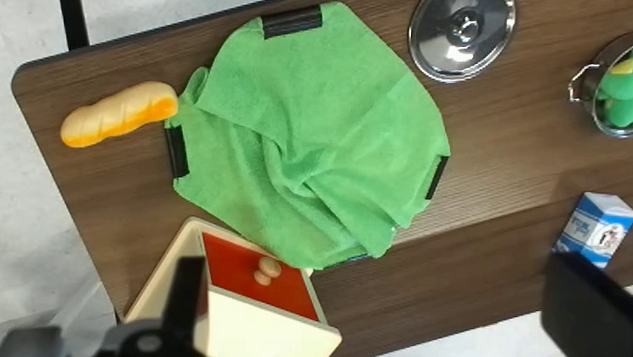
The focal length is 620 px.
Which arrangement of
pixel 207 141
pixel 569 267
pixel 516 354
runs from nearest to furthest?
1. pixel 569 267
2. pixel 207 141
3. pixel 516 354

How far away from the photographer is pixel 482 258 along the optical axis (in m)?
0.71

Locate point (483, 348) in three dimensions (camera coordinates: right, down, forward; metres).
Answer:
(0.503, 0.514, 1.905)

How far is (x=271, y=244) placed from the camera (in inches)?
23.50

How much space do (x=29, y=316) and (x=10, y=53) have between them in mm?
691

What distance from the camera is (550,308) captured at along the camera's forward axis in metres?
0.16

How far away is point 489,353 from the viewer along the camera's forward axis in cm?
192.6

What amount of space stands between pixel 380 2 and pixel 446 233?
0.871 ft

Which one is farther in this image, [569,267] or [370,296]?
[370,296]

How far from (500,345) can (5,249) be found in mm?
1422

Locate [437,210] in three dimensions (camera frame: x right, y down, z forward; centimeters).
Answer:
(12.4, 3.4, 65.4)

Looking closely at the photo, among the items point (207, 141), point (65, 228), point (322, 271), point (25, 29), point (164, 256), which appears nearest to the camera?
point (207, 141)

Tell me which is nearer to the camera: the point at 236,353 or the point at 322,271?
the point at 236,353

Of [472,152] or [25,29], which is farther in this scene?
[25,29]

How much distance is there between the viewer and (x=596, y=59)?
1.967 ft

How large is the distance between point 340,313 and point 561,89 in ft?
1.06

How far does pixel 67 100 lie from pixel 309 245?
257 millimetres

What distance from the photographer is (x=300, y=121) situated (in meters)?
0.55

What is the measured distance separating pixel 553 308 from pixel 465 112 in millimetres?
453

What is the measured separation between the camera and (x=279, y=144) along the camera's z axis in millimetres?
545

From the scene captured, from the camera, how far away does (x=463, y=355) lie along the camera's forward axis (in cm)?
190.2

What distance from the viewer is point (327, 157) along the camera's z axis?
22.53 inches

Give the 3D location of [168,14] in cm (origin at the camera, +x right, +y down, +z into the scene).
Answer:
(-29.0, -31.9, 121.5)
